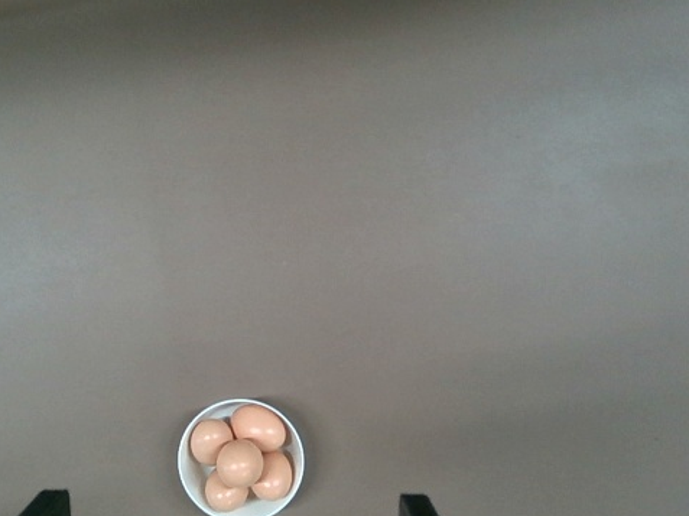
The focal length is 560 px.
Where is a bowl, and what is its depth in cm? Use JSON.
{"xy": [194, 473], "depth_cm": 53.7}
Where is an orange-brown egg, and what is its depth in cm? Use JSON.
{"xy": [275, 482], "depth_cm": 51.9}
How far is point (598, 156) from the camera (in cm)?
55.9
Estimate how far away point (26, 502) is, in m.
0.576
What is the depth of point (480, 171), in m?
0.561
